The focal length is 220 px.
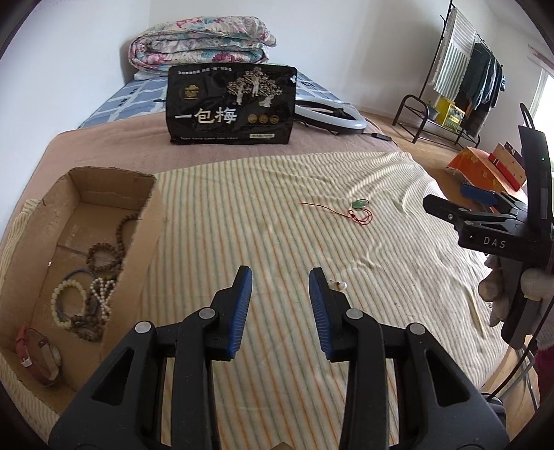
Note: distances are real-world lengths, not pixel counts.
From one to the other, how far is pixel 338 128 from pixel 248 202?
12.67 inches

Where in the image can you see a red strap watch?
[37, 350]

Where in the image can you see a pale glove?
(497, 295)

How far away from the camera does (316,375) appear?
16.1 cm

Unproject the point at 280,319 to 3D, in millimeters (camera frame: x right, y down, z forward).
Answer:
(3, 90, 192)

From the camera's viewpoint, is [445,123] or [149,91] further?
[445,123]

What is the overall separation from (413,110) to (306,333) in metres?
2.067

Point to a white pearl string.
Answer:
(101,291)

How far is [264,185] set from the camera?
30.7cm

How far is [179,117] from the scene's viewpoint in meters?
0.316

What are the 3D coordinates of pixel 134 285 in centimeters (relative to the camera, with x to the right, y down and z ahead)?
(-12.8, 5.6, 15.8)

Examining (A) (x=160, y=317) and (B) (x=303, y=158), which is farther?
(B) (x=303, y=158)

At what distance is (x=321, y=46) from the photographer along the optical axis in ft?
3.945

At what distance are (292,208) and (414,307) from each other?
0.211 m

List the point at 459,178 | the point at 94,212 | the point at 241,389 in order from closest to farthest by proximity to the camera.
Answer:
the point at 241,389, the point at 94,212, the point at 459,178

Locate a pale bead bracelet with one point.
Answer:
[66,298]

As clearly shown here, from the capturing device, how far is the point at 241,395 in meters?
0.140

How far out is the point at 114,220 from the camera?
216 millimetres

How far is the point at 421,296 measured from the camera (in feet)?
0.746

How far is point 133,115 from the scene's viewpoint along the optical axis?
0.441 metres

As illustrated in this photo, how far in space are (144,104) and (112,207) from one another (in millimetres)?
478
